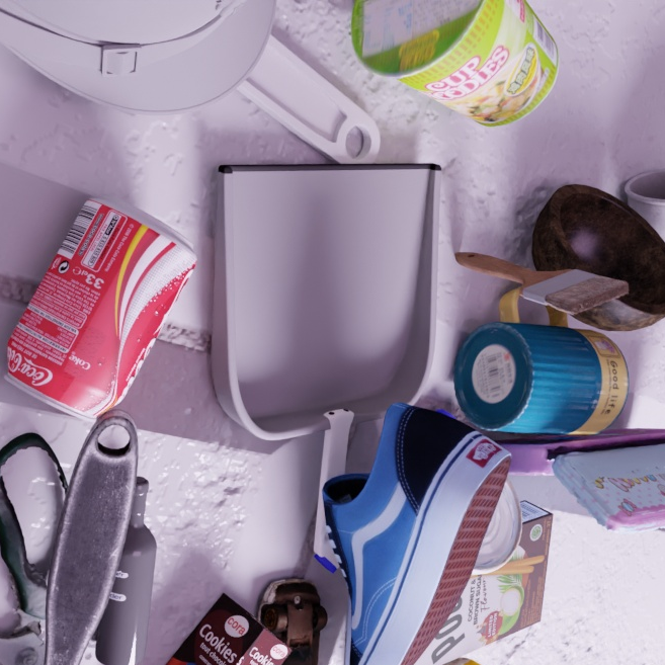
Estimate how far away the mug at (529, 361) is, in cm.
69.4
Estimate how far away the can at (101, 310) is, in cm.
47.7
